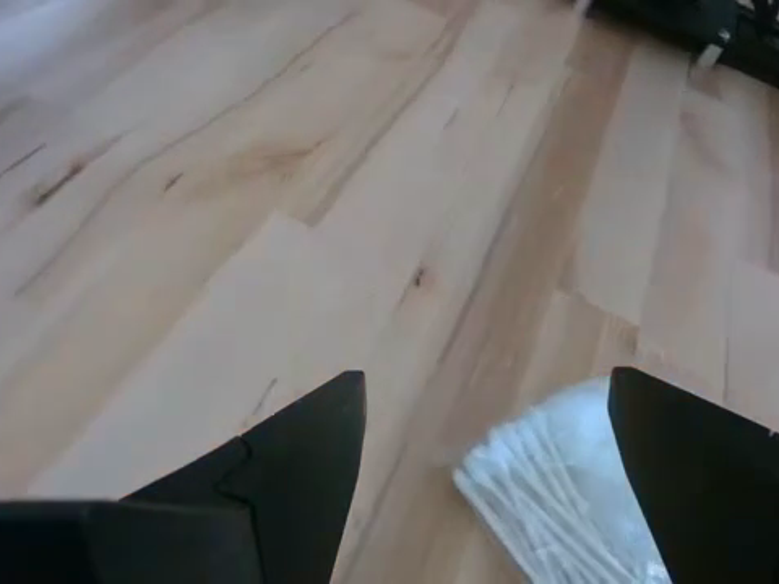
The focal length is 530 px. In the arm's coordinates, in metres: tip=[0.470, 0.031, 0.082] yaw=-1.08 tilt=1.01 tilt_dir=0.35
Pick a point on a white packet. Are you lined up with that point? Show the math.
White packet: pixel (549, 477)
Where the gripper would land if it went straight down: (419, 508)
Offset right in the image ~ 0.042 m
Offset up in the image ~ 0.009 m
Image right, in the arm's axes = (cos(yaw), sin(yaw)) = (cos(-1.08), sin(-1.08)) = (0.471, -0.882)
Image up, in the arm's axes = (-sin(yaw), cos(yaw)) = (0.882, 0.471)
Move = offset right * image right + offset up * image up = 0.042 * (0.471, -0.882) + 0.009 * (0.882, 0.471) = (0.028, -0.033) m
Target = tip + move = (0.470, 0.031) + (0.028, -0.033) = (0.498, -0.002) m
Length of the move = sqrt(0.028**2 + (-0.033)**2) = 0.043 m
Lined up (within 0.02 m)? 0.043 >= 0.02, so no
